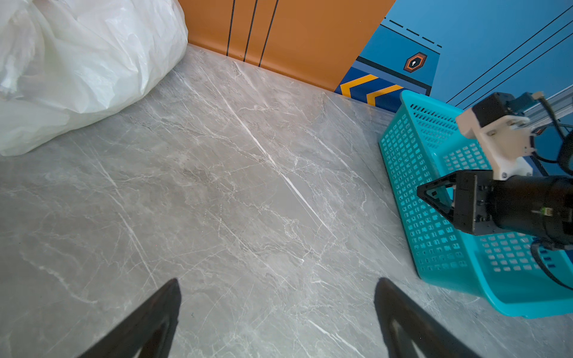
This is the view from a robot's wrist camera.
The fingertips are 170 mm off the tabletop.
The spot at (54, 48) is 96 mm above the tabletop.
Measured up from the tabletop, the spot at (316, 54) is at 47 mm.
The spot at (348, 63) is 54 mm above the tabletop.
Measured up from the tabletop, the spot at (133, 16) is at 112 mm.
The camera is 271 mm above the tabletop.
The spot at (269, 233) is 0 mm above the tabletop.
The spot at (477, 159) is 76 mm above the tabletop.
